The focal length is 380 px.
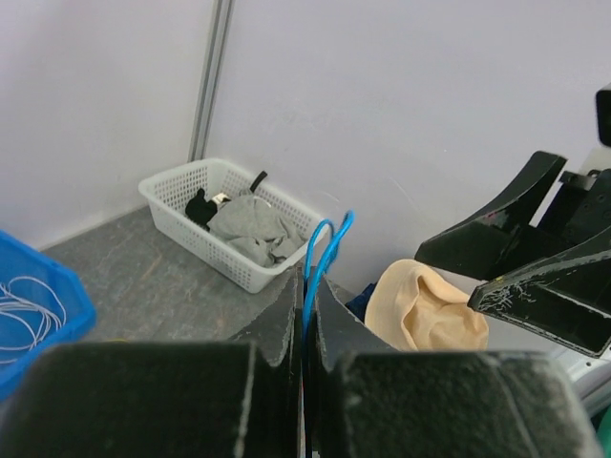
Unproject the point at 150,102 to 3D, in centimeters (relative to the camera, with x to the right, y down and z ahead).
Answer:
(-32.0, -25.4, 74.0)

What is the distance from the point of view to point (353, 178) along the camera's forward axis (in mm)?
796

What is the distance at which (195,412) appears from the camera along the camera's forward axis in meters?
0.031

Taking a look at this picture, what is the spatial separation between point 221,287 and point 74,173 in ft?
1.115

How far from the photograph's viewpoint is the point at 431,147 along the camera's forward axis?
2.289ft

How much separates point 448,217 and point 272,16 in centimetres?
52.7

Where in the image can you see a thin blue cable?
[326, 244]

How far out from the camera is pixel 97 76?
0.615 m

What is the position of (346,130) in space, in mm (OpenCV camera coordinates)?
(71, -203, 760)

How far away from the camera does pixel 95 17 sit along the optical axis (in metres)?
0.564

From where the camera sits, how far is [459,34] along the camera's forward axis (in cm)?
60.9

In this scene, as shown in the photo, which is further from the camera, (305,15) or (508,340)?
(508,340)

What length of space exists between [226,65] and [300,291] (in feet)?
2.705

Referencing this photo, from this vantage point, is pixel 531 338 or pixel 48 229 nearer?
pixel 48 229

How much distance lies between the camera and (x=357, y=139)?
758mm

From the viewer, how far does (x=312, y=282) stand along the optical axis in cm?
12.2

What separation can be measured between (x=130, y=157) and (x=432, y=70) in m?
0.613

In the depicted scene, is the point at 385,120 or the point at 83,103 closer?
the point at 83,103
